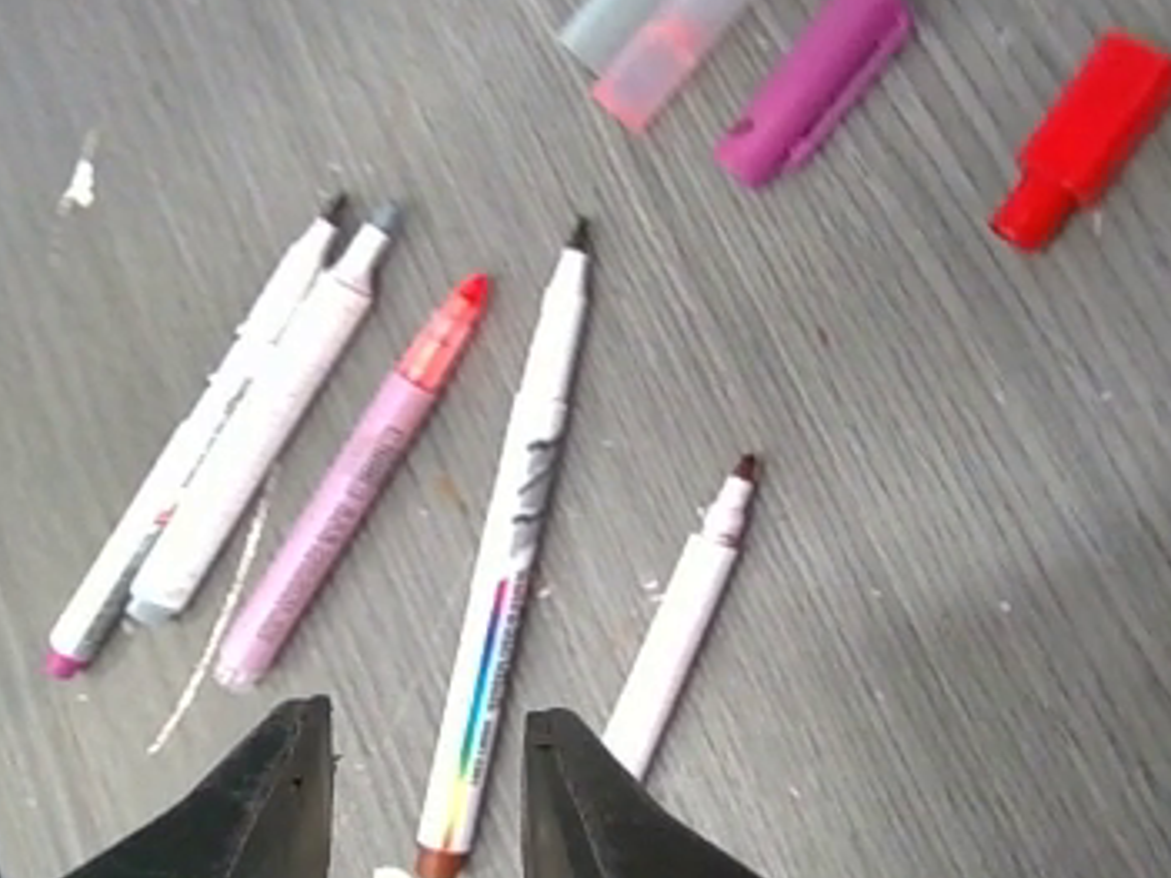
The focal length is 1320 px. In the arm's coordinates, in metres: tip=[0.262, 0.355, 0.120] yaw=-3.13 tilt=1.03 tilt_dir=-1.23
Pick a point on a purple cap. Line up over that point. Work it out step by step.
Purple cap: at (835, 61)
Spot straight below the gripper: (708, 709)
Offset right in the picture ≈ 0.029 m
Offset up in the picture ≈ 0.113 m
Picture right, in the arm's axes = (cos(yaw), sin(yaw)) = (cos(-3.13), sin(-3.13)) = (-1.000, -0.012)
Picture up, in the arm's axes = (-sin(yaw), cos(yaw)) = (0.012, -1.000)
Move = offset right × picture right + offset up × picture up = 0.029 × (-1.000, -0.012) + 0.113 × (0.012, -1.000) = (-0.028, -0.113) m
New position = tip + move = (0.262, 0.355) + (-0.028, -0.113) = (0.234, 0.242) m
Distance to move = √((-0.028)² + (-0.113)²) = 0.116 m
Lined up before the move (within 0.02 m)? 0.116 ≥ 0.02, so no
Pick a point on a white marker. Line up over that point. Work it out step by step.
White marker: at (338, 302)
Spot straight below the gripper: (708, 709)
Offset right in the picture ≈ -0.077 m
Offset up in the picture ≈ 0.086 m
Picture right, in the arm's axes = (cos(yaw), sin(yaw)) = (cos(-3.13), sin(-3.13)) = (-1.000, -0.012)
Picture up, in the arm's axes = (-sin(yaw), cos(yaw)) = (0.012, -1.000)
Move = offset right × picture right + offset up × picture up = -0.077 × (-1.000, -0.012) + 0.086 × (0.012, -1.000) = (0.078, -0.085) m
New position = tip + move = (0.262, 0.355) + (0.078, -0.085) = (0.340, 0.270) m
Distance to move = √(0.078² + (-0.085)²) = 0.115 m
Lined up before the move (within 0.02 m)? 0.115 ≥ 0.02, so no
